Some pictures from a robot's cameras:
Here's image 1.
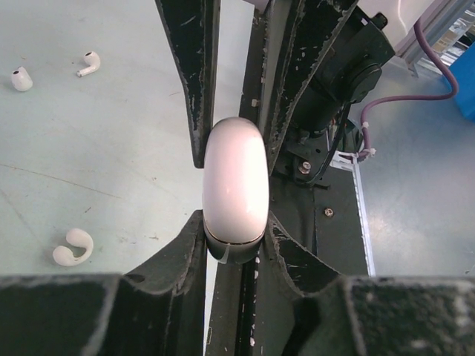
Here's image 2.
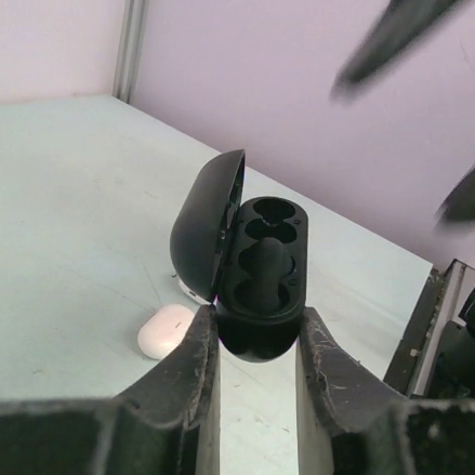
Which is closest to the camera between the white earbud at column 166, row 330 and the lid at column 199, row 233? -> The lid
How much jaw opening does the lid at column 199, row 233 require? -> Around 1.3 centimetres
